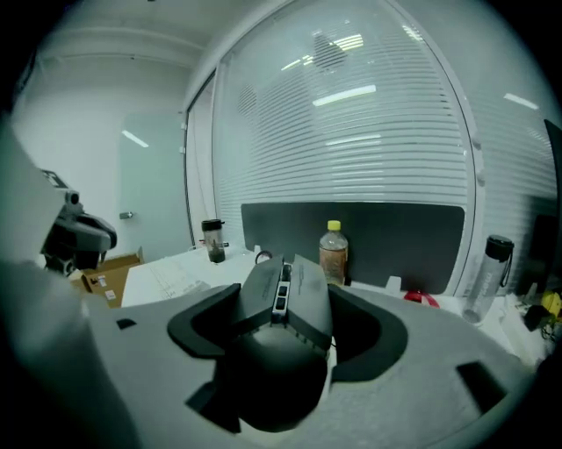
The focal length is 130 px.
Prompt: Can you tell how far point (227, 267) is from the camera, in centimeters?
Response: Maybe 52.8 cm.

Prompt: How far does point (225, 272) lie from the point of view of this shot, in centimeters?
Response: It's about 48.6 cm away.

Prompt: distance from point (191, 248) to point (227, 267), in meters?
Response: My estimate is 1.444 m.

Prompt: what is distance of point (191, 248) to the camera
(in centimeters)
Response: That's 157.0 cm.

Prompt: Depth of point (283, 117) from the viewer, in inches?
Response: It's roughly 18.4 in from the lens.

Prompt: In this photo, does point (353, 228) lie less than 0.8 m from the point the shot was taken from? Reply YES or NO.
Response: YES

